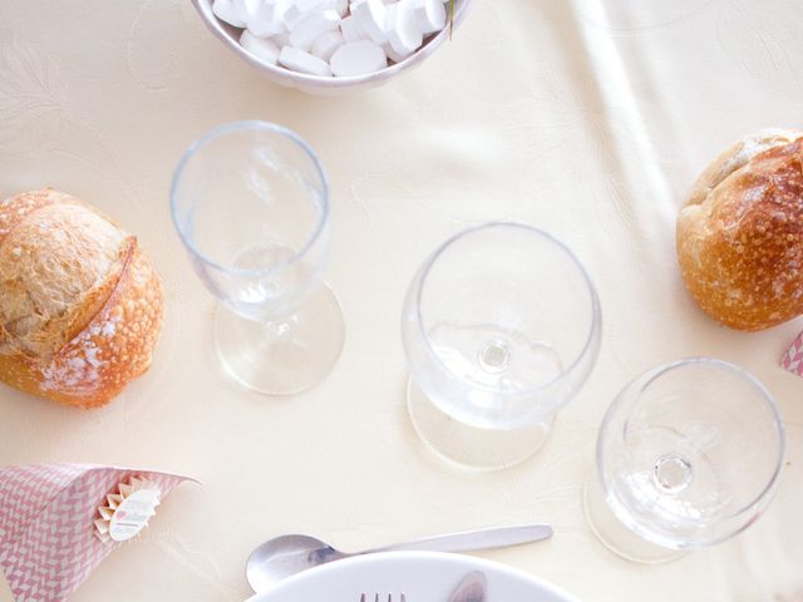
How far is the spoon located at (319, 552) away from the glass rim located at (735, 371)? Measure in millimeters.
approximately 222 mm
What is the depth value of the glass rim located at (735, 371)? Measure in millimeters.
approximately 745 mm
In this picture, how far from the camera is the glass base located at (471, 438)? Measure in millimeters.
approximately 789 mm
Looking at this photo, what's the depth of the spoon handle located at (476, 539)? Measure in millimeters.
approximately 768 mm
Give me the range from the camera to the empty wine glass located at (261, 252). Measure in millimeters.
approximately 783 mm
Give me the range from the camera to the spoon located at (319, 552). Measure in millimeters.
approximately 766 mm
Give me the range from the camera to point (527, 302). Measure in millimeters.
approximately 775 mm
